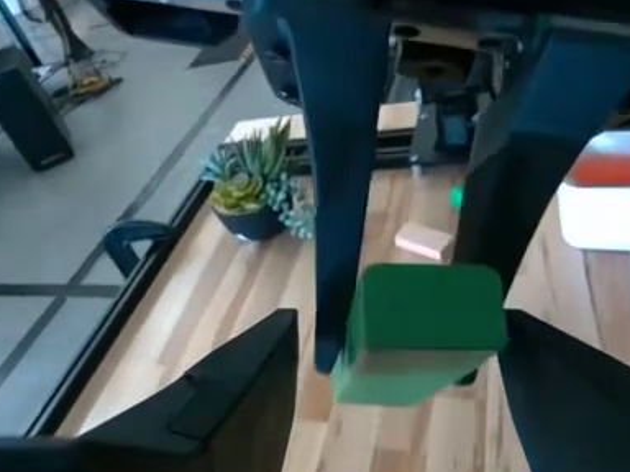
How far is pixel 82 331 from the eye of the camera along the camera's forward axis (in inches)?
84.24

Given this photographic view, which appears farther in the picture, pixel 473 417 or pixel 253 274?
pixel 253 274

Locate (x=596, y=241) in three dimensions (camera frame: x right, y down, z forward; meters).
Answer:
(0.275, 0.006, 0.496)

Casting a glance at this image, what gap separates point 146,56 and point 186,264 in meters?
4.523

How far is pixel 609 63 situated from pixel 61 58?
515.6 centimetres

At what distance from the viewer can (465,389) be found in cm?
44.0

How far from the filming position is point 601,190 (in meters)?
0.454

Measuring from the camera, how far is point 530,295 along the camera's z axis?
49.4 centimetres

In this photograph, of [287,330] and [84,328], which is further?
[84,328]

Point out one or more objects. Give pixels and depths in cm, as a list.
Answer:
- green block [424,330]: 8.6 cm

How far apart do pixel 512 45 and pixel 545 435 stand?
0.083m

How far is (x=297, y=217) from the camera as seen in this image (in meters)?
0.646

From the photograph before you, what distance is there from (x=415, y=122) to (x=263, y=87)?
282.4cm

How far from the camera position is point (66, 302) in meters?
2.320

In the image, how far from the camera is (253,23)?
10.8 centimetres

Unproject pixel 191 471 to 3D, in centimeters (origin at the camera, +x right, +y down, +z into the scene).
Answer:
(-1.2, 2.3, 5.2)

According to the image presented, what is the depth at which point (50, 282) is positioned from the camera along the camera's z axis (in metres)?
2.445

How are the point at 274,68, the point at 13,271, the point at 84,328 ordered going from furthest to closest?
the point at 13,271 → the point at 84,328 → the point at 274,68
